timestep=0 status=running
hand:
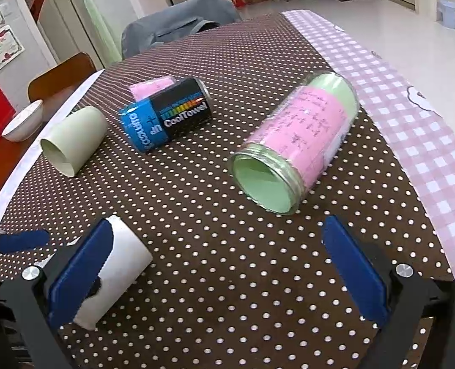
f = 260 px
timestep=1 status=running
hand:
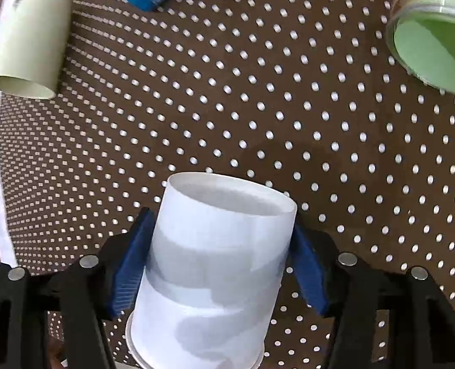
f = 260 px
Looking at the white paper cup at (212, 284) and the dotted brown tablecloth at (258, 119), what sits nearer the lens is the white paper cup.
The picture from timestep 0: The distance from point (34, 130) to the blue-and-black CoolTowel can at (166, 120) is 56.2 centimeters.
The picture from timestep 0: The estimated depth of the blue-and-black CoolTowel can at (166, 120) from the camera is 30.6 centimeters.
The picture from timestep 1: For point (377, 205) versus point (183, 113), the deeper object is point (183, 113).
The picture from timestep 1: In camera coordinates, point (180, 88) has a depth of 16.0 centimeters.
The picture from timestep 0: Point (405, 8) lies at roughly 219.6 centimeters from the camera.
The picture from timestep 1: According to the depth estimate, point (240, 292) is 9.1 centimeters from the camera.
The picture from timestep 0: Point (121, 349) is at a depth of 17.1 centimeters.
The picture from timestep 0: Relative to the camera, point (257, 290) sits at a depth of 18.4 centimeters.
